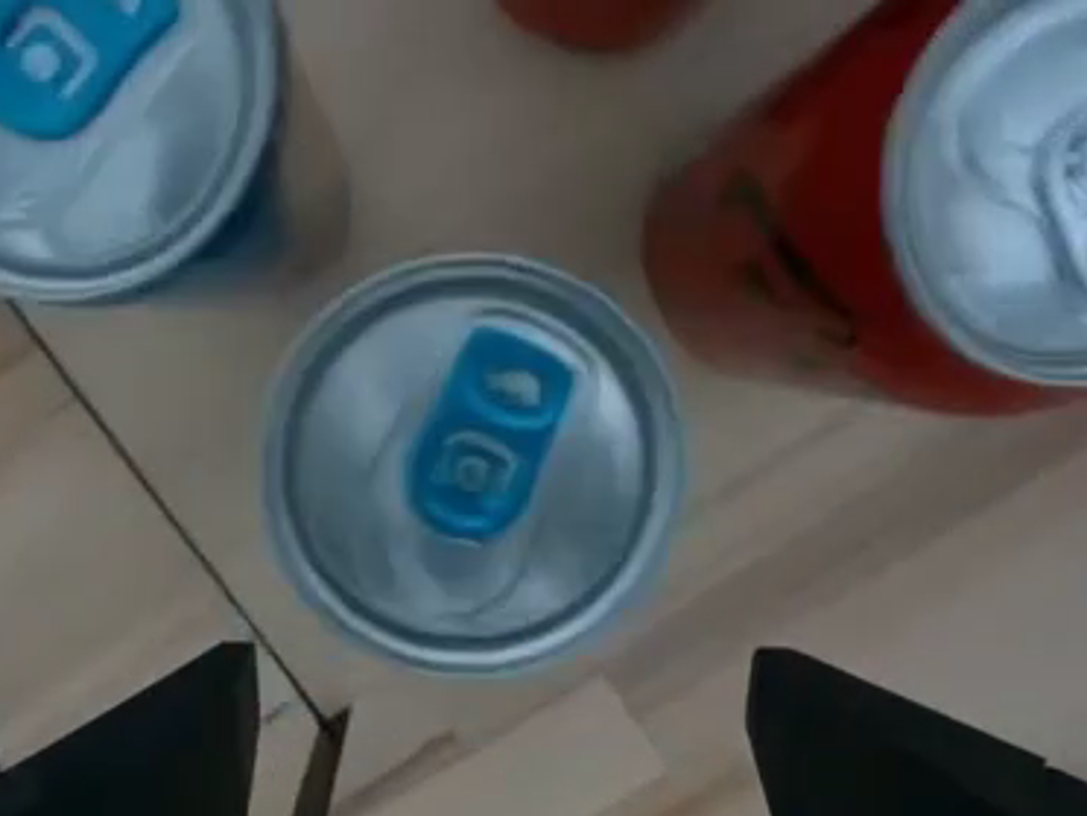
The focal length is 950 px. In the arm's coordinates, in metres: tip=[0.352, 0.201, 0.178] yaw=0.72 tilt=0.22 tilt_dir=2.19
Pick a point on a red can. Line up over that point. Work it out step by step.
Red can: at (1021, 203)
Going straight down, the gripper lands at: (464, 519)
Error right in the picture: about 0.062 m
Error up in the picture: about 0.059 m
Picture right, in the arm's axes = (cos(yaw), sin(yaw)) = (cos(0.72), sin(0.72)) = (0.752, 0.659)
Picture up, in the arm's axes = (-sin(yaw), cos(yaw)) = (-0.659, 0.752)
Move = error right * picture right + error up * picture up = 0.062 * (0.752, 0.659) + 0.059 * (-0.659, 0.752) = (0.008, 0.085) m
New position = tip + move = (0.352, 0.201) + (0.008, 0.085) = (0.360, 0.286) m
Distance to move = sqrt(0.008^2 + 0.085^2) = 0.085 m
Lined up before moving (within 0.02 m)? 0.085 >= 0.02, so no
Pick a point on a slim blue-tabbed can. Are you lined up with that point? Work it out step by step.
Slim blue-tabbed can: at (474, 463)
Going straight down, the gripper lands at: (464, 519)
Error right in the picture: about -0.007 m
Error up in the picture: about 0.027 m
Picture right, in the arm's axes = (cos(yaw), sin(yaw)) = (cos(0.72), sin(0.72)) = (0.752, 0.659)
Picture up, in the arm's axes = (-sin(yaw), cos(yaw)) = (-0.659, 0.752)
Move = error right * picture right + error up * picture up = -0.007 * (0.752, 0.659) + 0.027 * (-0.659, 0.752) = (-0.023, 0.016) m
New position = tip + move = (0.352, 0.201) + (-0.023, 0.016) = (0.329, 0.217) m
Distance to move = sqrt((-0.023)^2 + 0.016^2) = 0.028 m
Lined up (within 0.02 m)? 0.028 >= 0.02, so no
